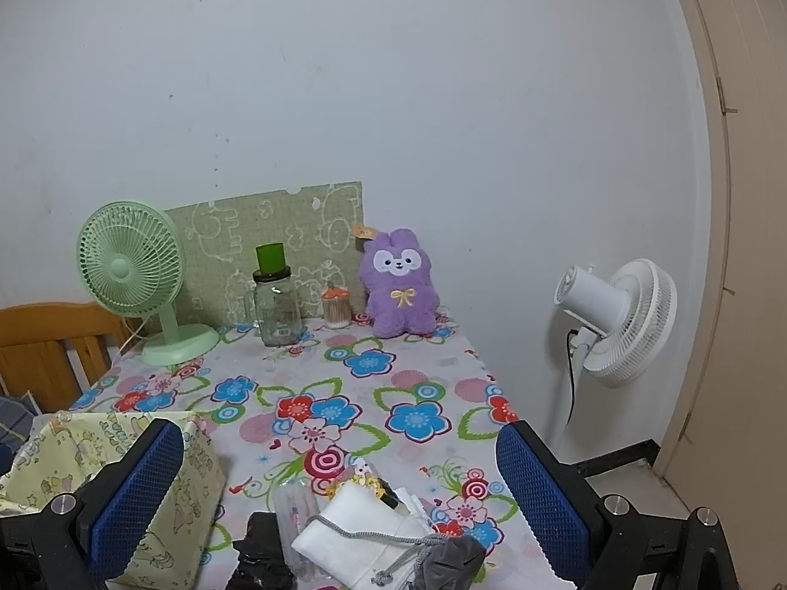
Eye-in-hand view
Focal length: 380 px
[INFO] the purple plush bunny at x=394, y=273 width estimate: 123mm
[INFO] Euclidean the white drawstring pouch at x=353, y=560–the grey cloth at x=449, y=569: 73mm
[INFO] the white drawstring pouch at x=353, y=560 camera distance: 236mm
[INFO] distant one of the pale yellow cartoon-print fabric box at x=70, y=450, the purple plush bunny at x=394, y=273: the purple plush bunny
